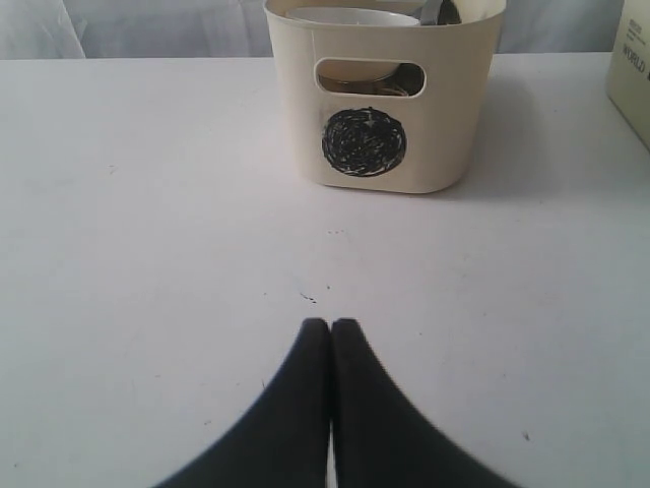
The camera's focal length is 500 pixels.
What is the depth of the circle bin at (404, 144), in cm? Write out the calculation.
Actual size ≈ 15.2 cm
Edges: (281, 96), (482, 96)
Size in the image = 482 - 281 = 201 px
Depth = focal length * actual size / size in the image = 500 * 15.2 / 201 = 37.8 cm
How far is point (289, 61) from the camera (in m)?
0.363
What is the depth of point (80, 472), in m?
0.251
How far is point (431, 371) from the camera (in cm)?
28.6
